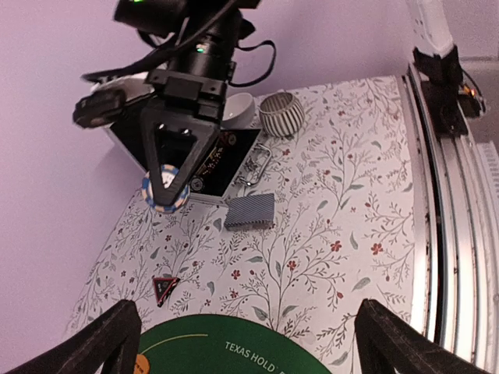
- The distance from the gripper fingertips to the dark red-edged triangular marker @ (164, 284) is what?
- 42.0 cm
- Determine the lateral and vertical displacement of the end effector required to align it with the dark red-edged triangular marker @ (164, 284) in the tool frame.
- left by 15.7 cm and down by 28.1 cm
